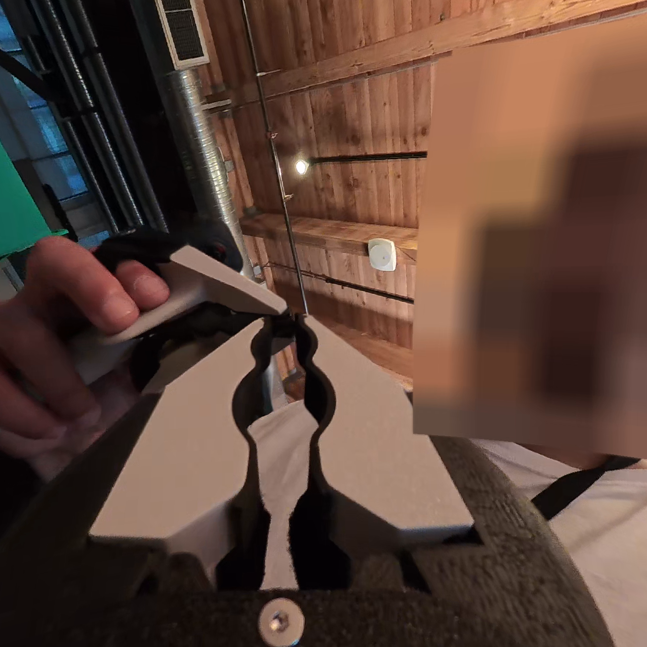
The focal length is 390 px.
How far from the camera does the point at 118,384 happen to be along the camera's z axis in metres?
0.202

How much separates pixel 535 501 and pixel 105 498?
10.35 inches

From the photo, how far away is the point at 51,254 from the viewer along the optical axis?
0.156m

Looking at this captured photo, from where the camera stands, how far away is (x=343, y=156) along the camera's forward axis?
11.370 feet

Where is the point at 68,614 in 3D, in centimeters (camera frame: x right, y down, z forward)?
(-3.6, 4.1, 4.7)

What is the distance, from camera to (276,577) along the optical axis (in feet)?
0.823

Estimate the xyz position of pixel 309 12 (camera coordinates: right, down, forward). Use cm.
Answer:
(-13.0, -229.0, 309.4)

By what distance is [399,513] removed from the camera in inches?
2.61

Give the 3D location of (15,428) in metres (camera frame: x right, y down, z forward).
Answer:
(-0.142, 0.049, 0.161)

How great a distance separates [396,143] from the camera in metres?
3.093

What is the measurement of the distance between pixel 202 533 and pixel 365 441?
1.45 inches

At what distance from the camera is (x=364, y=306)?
163.08 inches

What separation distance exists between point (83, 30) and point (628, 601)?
632.0 centimetres

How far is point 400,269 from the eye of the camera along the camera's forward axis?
11.618ft

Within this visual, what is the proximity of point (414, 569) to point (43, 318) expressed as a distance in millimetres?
186

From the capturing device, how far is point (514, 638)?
5.0 centimetres
